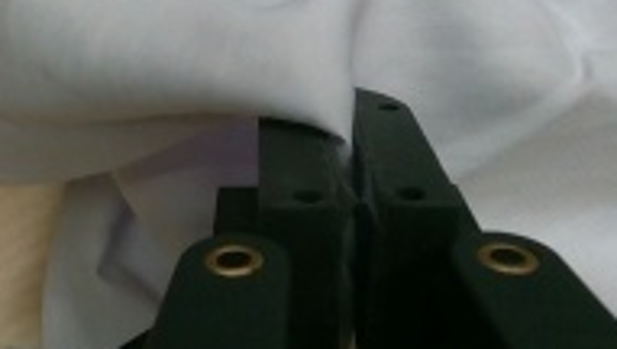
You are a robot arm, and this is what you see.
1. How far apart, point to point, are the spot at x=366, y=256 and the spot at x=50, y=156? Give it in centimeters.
approx. 8 centimeters
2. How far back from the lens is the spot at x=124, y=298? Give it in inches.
approx. 8 inches
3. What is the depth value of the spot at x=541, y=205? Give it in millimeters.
approx. 134 millimeters
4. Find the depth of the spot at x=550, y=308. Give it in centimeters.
approx. 7 centimeters
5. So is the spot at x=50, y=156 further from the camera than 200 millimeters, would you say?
no
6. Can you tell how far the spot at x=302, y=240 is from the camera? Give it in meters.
approx. 0.08 meters
